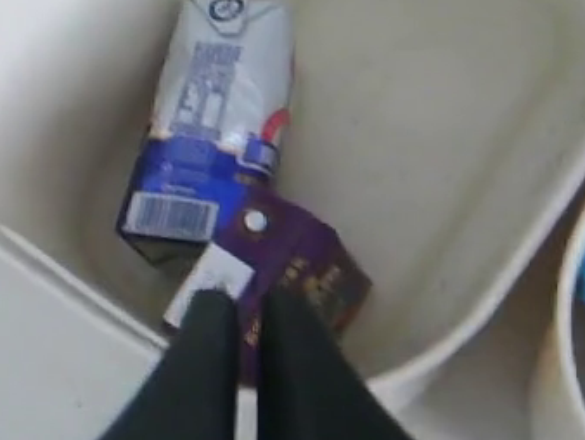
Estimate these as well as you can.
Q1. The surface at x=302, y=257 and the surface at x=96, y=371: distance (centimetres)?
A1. around 11.4 cm

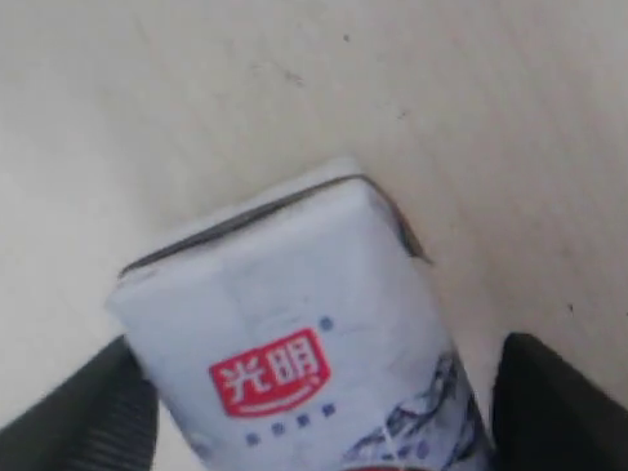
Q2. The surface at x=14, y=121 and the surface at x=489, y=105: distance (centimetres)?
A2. around 9.7 cm

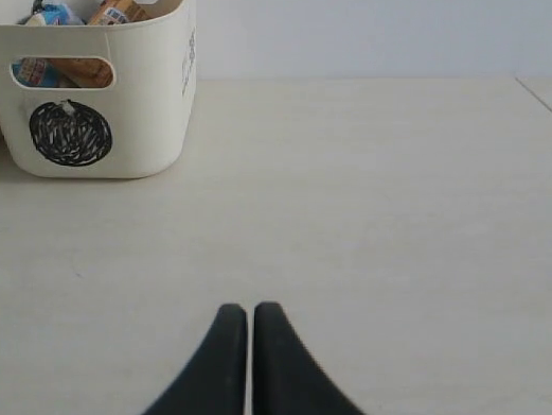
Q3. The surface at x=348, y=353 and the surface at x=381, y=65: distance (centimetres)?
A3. around 43.9 cm

